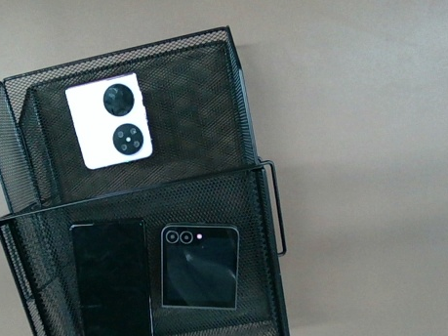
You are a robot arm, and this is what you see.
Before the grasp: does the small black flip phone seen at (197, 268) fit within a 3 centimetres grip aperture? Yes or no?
No
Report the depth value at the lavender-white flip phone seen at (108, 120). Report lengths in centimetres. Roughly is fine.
Around 45 centimetres.
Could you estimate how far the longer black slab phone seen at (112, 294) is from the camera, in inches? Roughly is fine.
15 inches from the camera.
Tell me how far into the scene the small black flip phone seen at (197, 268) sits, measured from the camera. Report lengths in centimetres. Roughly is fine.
Looks like 35 centimetres.
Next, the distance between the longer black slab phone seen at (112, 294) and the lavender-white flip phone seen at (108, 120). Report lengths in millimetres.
roughly 208 millimetres
